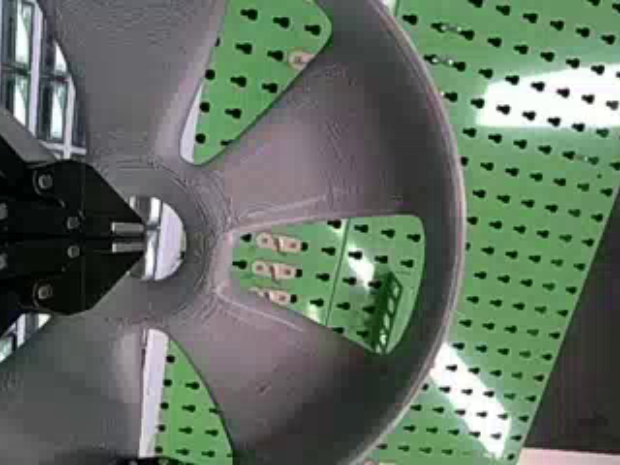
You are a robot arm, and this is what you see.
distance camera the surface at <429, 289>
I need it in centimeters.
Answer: 20.3 centimeters.
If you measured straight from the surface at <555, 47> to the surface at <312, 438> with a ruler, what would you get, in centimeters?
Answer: 76.8 centimeters.
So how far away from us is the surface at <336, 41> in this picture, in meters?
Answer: 0.195 meters.
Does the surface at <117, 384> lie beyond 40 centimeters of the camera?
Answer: Nope.
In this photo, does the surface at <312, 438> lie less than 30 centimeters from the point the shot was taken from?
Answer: Yep.
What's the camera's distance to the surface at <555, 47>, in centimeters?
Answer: 70.5 centimeters.
